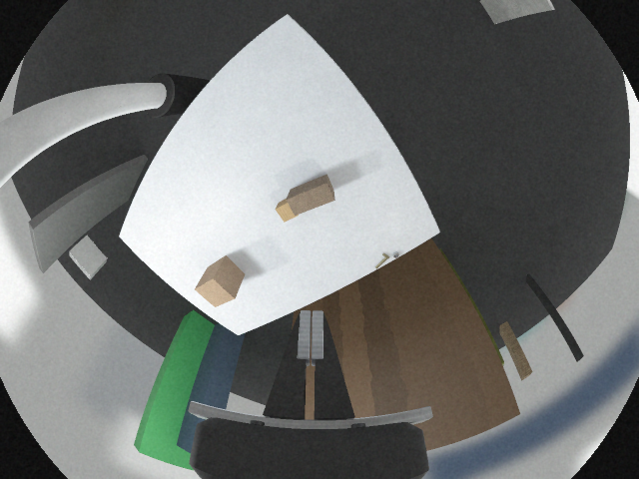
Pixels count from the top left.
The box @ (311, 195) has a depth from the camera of 343 mm.
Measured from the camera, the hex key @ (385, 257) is 468 mm away.
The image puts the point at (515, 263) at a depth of 1535 mm.
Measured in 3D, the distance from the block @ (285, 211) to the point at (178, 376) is 2033 mm.
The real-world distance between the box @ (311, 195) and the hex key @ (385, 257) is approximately 234 mm.
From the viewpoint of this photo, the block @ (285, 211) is 382 mm away.
